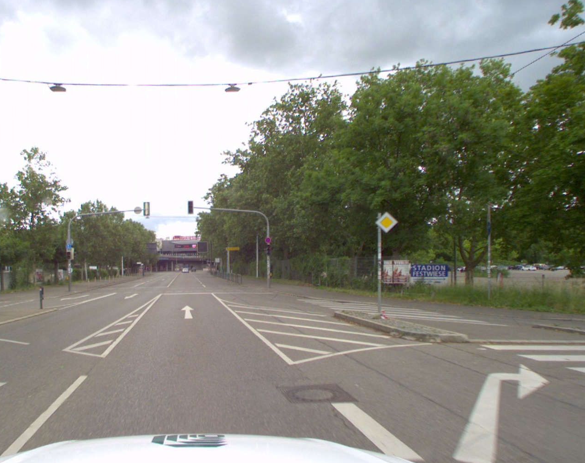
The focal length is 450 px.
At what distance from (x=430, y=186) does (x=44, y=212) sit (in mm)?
26929

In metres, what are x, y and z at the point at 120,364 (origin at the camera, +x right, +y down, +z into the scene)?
(-2.77, 2.11, 6.65)

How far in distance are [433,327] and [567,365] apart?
3.41 meters

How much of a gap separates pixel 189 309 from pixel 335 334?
7.44m

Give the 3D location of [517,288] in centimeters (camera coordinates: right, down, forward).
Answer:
(890, 242, 2123)

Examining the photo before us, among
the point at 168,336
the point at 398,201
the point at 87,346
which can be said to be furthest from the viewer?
the point at 398,201

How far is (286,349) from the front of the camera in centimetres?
842

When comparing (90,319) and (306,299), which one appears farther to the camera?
(306,299)

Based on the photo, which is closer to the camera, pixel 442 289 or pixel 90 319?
pixel 90 319

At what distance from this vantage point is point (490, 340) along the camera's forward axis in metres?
10.7

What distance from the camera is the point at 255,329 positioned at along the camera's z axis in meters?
11.1

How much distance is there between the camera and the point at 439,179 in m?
23.2

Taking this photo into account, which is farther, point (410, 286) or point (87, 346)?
point (410, 286)

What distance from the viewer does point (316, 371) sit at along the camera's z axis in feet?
21.7

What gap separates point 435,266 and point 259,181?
19942 mm

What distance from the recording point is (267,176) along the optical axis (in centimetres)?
3972

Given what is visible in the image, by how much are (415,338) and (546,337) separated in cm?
326

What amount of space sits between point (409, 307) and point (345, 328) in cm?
896

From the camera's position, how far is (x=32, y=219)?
31.9 meters

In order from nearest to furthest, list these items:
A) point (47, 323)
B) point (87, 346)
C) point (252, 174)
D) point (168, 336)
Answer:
point (87, 346)
point (168, 336)
point (47, 323)
point (252, 174)

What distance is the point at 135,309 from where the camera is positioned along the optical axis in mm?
16425

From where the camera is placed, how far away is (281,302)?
20.9m

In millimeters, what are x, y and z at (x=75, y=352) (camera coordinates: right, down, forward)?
(-4021, 2217, 7524)
